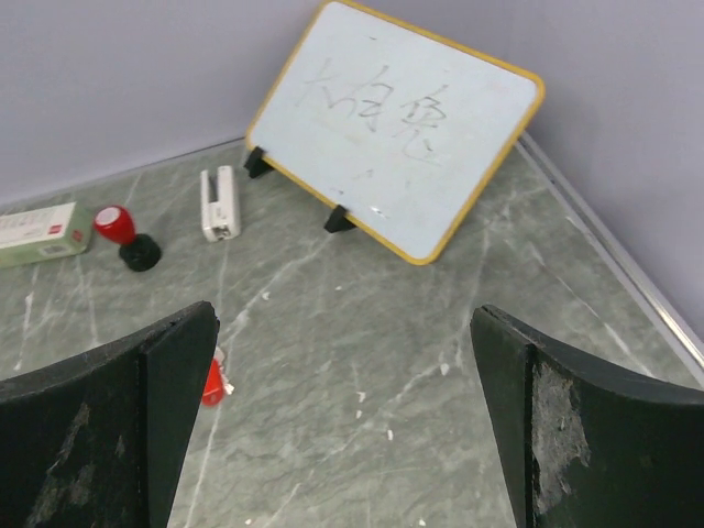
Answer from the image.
Depth of the spot at (446, 353) from the viewer? A rough figure will do. Spell it out.
Forty centimetres
So how far away from us is the spot at (114, 411) in this picture? A rough figure will do. Spell it out.
Nine centimetres
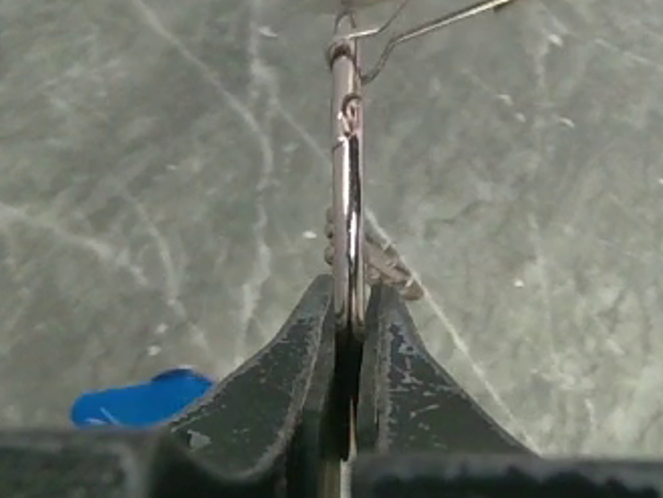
Depth of the spot at (619, 103) from the viewer? A rough figure will do. Spell it out.
Forty-nine centimetres
So how far away from us is the spot at (466, 422) in this picture? A rough figure will do. Spell it out.
Nine centimetres
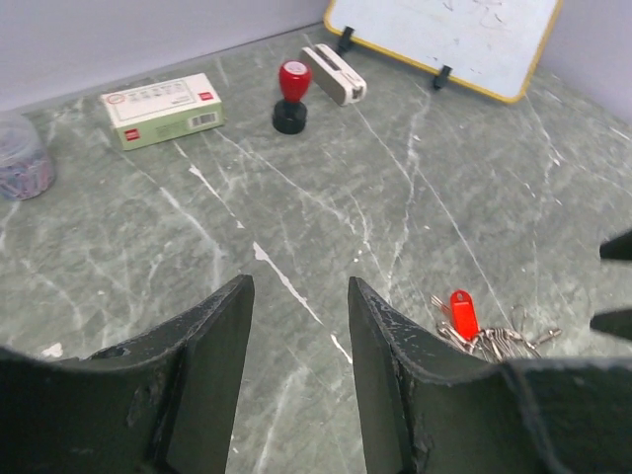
Depth of the spot at (416, 443) from the viewer? A rough figure will do. Spell it out.
Seven centimetres
So how far away from us is the yellow-framed whiteboard at pixel (444, 39) in this picture? A rough figure will do. Spell it out.
Fifty-four centimetres
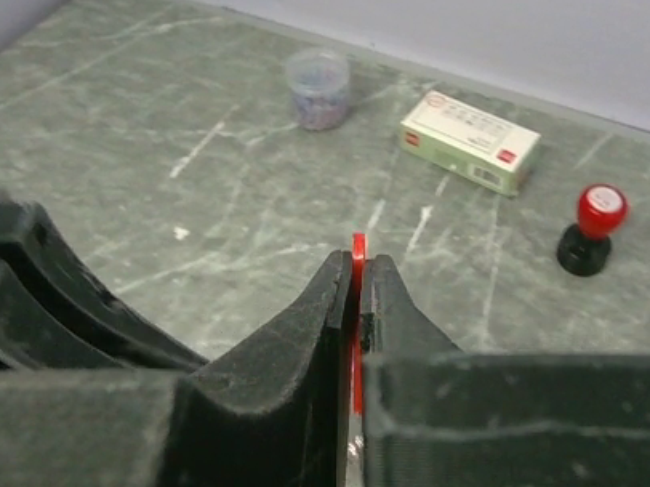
Depth of the spot at (231, 144) from the viewer? A rough figure will do. Spell it out.
Sixty centimetres
So how far away from us is the white box at pixel (471, 141) in this picture? A rough figure will do. Spell it out.
Fifty-three centimetres
